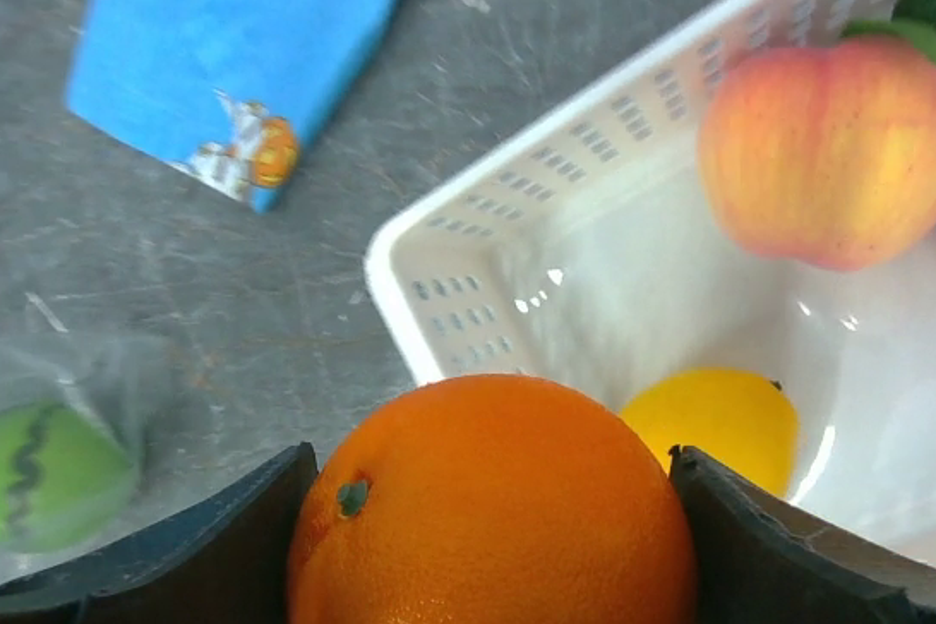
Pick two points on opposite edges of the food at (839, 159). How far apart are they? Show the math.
Real size ≈ 6.7 cm
Endpoints: (822, 49), (857, 267)
Size in pixels = sqrt((857 - 822)^2 + (267 - 49)^2) = 221 px
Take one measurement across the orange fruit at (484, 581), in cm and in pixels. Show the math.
Real size ≈ 6.8 cm
Endpoints: (288, 581), (695, 581)
Size in pixels = 695 - 288 = 407 px
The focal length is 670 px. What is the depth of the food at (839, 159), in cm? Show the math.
Depth = focal length * real size / size in pixels = 670 * 6.7 / 221 = 20.3 cm
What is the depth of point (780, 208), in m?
0.209
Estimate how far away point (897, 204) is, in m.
0.191
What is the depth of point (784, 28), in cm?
20.6
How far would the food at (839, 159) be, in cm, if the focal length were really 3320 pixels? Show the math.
Depth = focal length * real size / size in pixels = 3320 * 6.7 / 221 = 100.7 cm
